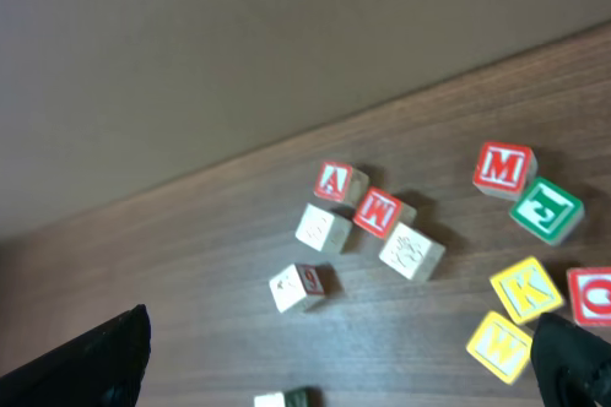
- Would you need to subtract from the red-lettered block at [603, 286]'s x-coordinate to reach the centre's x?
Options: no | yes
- yes
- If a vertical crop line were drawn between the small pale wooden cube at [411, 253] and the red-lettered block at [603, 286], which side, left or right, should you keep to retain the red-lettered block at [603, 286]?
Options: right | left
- right
